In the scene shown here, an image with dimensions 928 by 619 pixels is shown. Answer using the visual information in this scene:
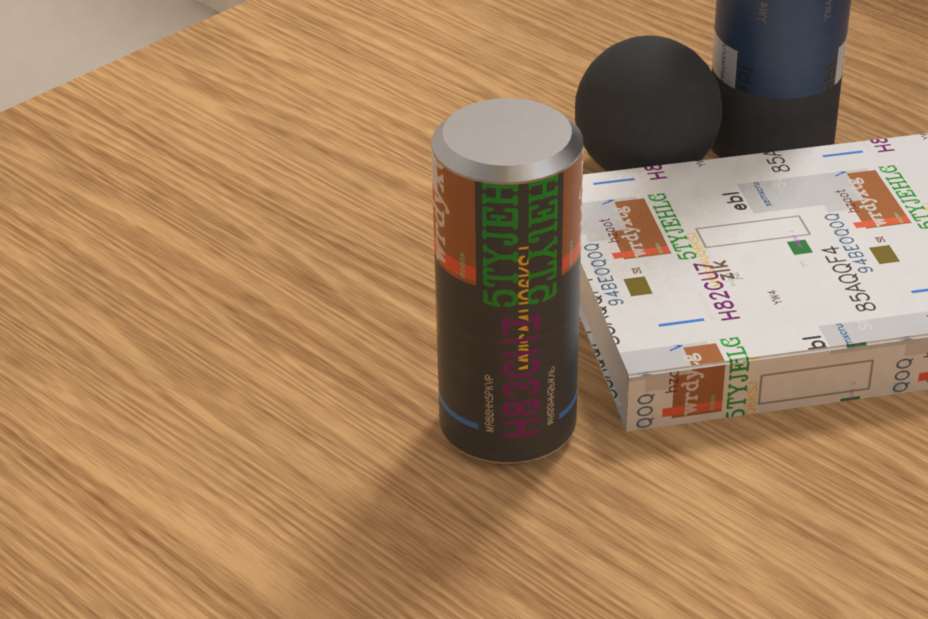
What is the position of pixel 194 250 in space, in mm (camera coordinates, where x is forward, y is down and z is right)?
(852, -26, -119)

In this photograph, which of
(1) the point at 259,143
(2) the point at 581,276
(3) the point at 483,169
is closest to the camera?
(3) the point at 483,169

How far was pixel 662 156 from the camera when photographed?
2.803ft

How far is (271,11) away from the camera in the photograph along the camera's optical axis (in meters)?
1.03

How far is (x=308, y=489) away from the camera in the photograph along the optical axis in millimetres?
725

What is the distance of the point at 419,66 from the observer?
3.218 ft

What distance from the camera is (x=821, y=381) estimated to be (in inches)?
29.65

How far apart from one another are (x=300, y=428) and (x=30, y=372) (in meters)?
0.12

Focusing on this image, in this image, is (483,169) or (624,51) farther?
(624,51)

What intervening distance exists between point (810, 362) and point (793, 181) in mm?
120

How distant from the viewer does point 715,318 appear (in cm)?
76.0

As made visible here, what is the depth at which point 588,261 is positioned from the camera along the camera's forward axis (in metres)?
0.79

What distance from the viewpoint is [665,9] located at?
102.6 centimetres

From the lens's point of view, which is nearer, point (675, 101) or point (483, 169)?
point (483, 169)

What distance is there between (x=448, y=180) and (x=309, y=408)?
14.1 cm

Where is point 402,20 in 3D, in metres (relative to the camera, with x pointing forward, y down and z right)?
(1.020, -0.152, -0.033)

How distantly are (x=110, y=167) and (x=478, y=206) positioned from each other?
0.30 m
